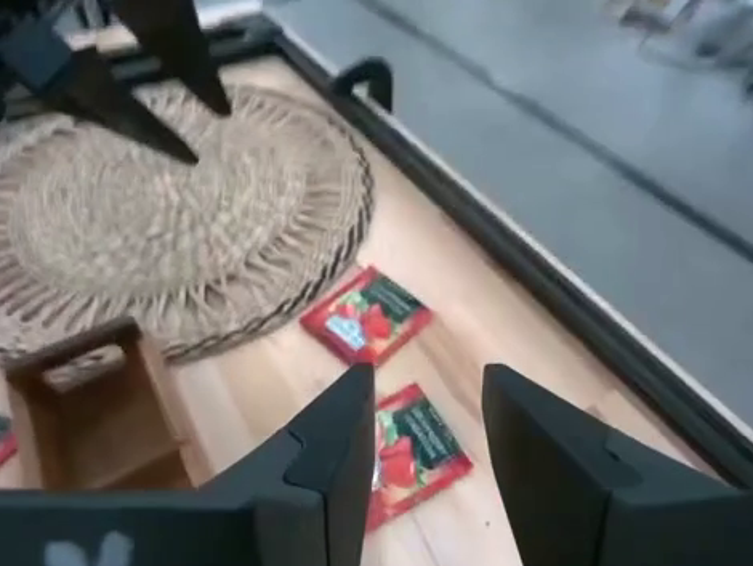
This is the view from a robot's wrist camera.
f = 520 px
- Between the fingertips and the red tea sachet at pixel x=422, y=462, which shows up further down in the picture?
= the red tea sachet at pixel x=422, y=462
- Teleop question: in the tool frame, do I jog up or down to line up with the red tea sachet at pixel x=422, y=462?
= down
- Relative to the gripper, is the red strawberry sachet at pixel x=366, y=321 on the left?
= yes
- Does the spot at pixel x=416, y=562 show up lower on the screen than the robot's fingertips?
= yes
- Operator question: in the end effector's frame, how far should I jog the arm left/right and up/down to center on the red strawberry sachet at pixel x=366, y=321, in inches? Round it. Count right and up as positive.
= -1, -4
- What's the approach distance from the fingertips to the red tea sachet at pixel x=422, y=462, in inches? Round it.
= 6
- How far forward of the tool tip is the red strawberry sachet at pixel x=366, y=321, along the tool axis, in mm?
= 244
